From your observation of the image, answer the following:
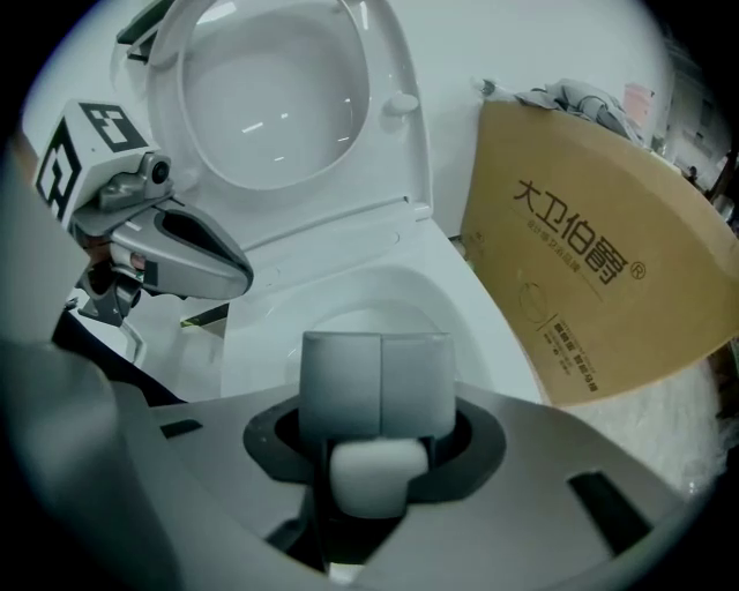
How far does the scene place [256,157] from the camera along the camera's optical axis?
18.4cm

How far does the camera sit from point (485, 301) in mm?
188

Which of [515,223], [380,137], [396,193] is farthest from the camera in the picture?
[515,223]

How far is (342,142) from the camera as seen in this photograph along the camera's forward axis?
0.21 m

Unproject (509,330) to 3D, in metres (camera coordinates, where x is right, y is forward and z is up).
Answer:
(0.150, 0.162, -0.047)

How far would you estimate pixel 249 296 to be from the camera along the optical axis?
0.24 meters

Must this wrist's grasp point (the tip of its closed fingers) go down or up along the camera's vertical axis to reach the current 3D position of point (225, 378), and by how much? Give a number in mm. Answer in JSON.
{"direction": "down", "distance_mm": 63}

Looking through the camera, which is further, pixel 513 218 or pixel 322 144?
pixel 513 218

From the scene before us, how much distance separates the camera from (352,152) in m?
0.20

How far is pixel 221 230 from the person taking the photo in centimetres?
12.6

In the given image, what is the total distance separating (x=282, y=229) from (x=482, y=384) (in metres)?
0.34

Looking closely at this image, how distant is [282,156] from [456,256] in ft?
0.95

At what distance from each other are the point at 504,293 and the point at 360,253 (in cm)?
60.9

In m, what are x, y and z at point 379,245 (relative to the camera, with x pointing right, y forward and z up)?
(0.008, 0.257, 0.065)

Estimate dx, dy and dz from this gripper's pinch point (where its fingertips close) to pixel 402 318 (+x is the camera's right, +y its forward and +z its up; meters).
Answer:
(0.062, 0.226, -0.004)

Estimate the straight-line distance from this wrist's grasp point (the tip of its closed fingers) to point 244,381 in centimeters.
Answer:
18.1

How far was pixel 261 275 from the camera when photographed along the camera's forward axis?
24.9 cm

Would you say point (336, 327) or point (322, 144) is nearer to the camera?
point (322, 144)

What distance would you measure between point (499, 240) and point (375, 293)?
525mm

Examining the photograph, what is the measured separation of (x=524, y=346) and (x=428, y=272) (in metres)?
0.60

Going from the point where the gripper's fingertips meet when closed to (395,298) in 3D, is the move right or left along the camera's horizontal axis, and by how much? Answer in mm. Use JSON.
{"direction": "right", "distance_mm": 44}

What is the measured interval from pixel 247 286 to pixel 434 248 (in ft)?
0.78

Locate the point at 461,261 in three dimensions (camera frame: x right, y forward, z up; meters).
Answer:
(0.123, 0.230, 0.038)

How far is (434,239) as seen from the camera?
0.26 meters

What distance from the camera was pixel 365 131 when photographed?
18.3cm

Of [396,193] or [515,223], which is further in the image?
[515,223]

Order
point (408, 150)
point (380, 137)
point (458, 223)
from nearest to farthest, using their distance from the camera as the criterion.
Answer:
point (380, 137)
point (408, 150)
point (458, 223)
